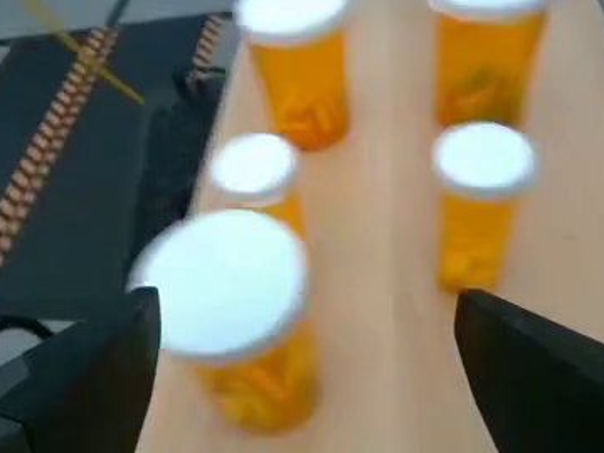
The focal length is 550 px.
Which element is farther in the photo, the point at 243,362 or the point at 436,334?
the point at 436,334

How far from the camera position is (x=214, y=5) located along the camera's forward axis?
236.2 cm

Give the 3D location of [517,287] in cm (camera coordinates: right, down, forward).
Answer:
(7.3, 2.1, 19.2)

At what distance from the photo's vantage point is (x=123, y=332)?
8.3 centimetres

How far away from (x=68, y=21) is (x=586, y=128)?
9.016 feet

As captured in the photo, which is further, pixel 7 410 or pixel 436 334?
pixel 436 334

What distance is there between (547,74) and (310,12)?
0.389ft

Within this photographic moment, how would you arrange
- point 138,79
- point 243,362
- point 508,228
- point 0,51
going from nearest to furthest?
point 243,362, point 508,228, point 138,79, point 0,51

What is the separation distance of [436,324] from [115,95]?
7.011 feet

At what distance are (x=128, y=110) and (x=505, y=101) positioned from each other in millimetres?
1967

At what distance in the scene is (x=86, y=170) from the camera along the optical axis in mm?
1830

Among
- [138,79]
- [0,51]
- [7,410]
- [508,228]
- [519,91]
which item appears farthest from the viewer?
[0,51]

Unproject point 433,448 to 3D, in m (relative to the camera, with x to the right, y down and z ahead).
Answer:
(0.038, 0.065, 0.162)

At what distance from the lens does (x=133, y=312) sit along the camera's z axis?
0.092 m

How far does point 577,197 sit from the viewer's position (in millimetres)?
213

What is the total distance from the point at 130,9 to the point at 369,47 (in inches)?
98.45

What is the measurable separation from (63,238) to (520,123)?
1.635 metres

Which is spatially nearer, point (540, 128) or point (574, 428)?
point (574, 428)

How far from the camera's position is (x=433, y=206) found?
221mm

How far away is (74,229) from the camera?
5.436ft

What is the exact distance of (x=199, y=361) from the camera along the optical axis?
12.4cm

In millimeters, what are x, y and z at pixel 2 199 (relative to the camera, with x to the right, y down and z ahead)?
(-1035, -93, 1798)

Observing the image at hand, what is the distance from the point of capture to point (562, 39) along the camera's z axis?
0.899ft
